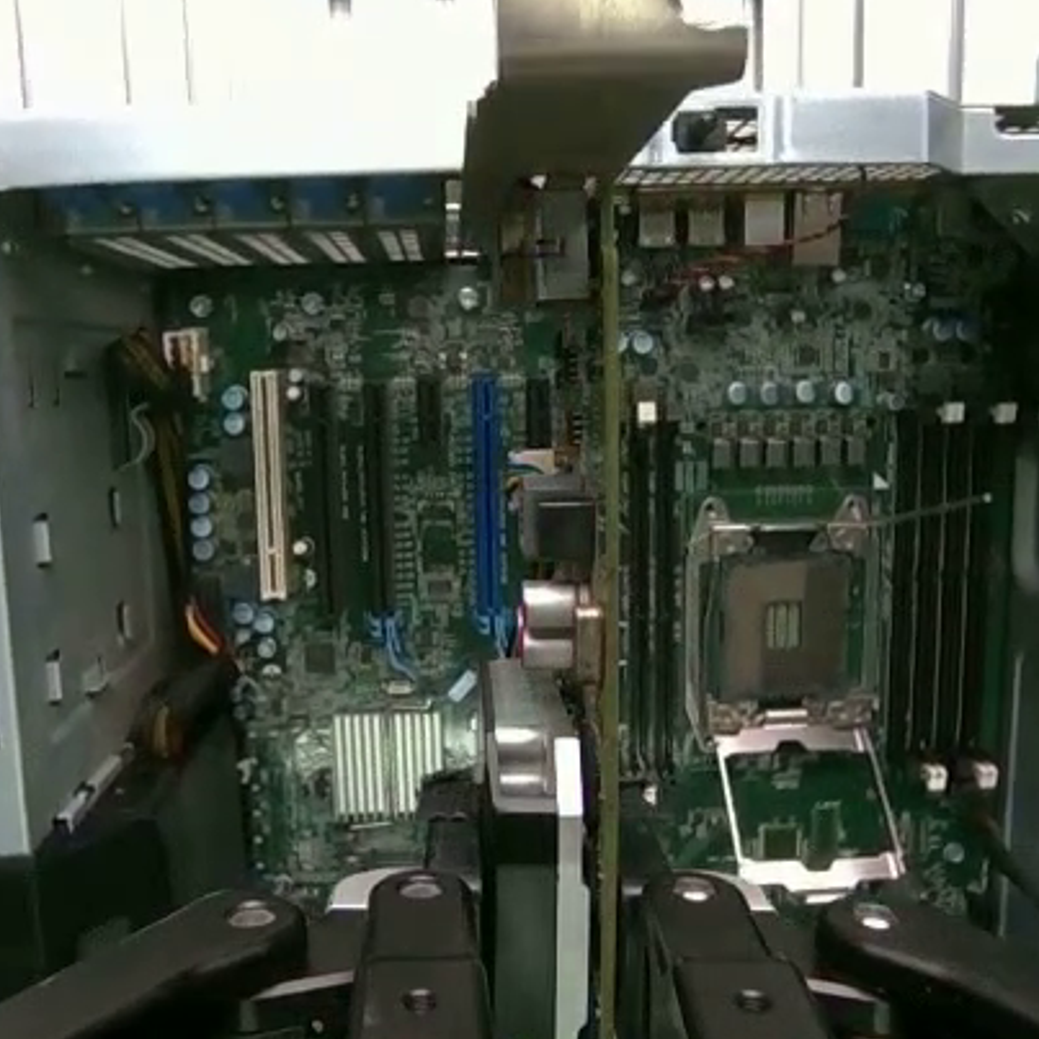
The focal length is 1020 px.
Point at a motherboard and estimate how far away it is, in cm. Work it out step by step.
Position in the image: (388, 416)
Opposite edges: (189, 550), (1004, 550)
Span in the image = 1004 − 189 = 815 px
Physical span ≈ 31.9 cm
Depth = focal length × physical span ÷ span in the image = 1020 × 31.9 ÷ 815 = 39.9 cm
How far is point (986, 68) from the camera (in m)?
0.397
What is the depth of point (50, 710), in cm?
27.5
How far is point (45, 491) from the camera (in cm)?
27.5
